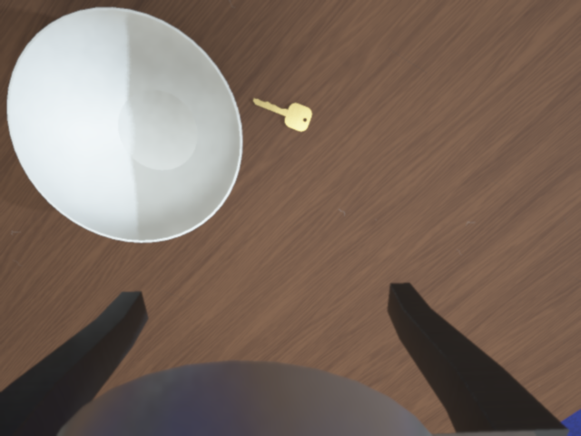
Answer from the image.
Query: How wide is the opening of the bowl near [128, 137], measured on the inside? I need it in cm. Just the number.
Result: 17
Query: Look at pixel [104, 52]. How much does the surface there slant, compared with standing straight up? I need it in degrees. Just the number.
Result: 41
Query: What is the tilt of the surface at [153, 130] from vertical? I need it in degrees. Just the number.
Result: 90
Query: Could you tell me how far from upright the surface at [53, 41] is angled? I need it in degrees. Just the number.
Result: 12
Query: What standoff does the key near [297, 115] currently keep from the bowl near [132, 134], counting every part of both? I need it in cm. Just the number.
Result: 4
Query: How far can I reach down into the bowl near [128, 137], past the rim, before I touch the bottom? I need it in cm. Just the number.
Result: 7
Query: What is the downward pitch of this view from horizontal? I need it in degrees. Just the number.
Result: 71
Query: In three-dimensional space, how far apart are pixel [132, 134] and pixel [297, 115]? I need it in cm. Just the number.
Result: 15
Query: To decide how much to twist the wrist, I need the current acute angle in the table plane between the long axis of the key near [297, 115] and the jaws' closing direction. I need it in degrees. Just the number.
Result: 22
